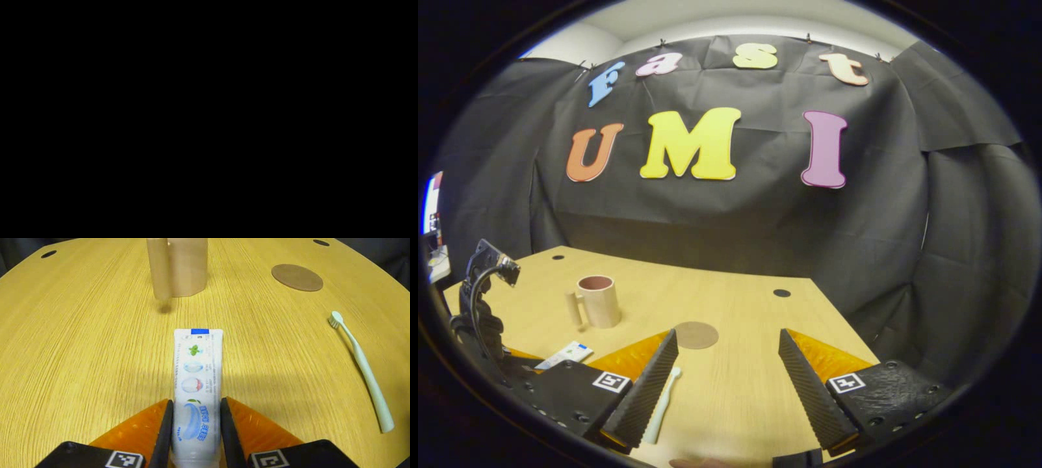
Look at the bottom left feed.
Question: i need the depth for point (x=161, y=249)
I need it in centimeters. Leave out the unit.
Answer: 17.5

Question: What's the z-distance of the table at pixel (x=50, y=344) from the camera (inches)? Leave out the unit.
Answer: 7.3

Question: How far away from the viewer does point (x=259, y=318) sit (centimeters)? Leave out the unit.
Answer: 22.1

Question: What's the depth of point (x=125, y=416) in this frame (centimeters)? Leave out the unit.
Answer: 14.7

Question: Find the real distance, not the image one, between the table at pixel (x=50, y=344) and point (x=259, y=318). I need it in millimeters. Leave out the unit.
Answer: 250

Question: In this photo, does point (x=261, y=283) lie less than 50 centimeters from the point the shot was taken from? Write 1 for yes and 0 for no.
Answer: 1

